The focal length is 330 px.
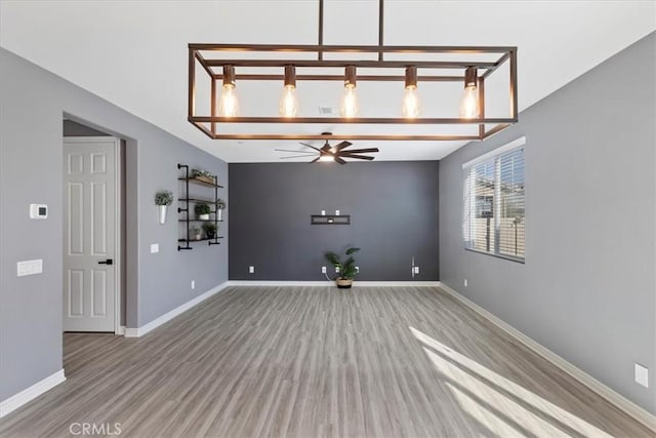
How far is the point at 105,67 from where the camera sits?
269cm

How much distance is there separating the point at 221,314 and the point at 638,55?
17.3ft

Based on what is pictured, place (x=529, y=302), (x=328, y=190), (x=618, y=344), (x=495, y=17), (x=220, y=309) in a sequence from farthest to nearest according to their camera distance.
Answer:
(x=328, y=190)
(x=220, y=309)
(x=529, y=302)
(x=618, y=344)
(x=495, y=17)

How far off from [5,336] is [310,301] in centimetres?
389

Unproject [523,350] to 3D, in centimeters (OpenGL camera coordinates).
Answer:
(208, -140, -348)

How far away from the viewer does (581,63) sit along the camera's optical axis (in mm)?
2625

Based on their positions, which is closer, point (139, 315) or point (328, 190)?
point (139, 315)

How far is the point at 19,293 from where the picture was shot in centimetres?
253

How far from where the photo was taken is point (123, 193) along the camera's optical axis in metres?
4.03

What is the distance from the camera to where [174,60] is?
2.57 metres

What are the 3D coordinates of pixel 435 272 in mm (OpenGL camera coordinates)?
(2240, -1115, -6832)

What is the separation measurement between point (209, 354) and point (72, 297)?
6.89 feet

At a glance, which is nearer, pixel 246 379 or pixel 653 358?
pixel 653 358

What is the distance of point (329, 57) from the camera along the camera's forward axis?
2.53 metres

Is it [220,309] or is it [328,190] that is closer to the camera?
[220,309]

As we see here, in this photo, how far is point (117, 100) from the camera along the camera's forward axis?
134 inches

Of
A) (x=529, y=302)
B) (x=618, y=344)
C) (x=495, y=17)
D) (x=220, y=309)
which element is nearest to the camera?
(x=495, y=17)

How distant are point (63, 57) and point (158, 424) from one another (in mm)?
2832

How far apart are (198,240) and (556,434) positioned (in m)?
4.83

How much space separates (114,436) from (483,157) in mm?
5136

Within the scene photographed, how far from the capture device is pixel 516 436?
2.12m

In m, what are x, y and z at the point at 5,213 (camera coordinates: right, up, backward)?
(-2.40, 0.04, -2.43)

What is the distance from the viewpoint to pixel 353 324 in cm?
438
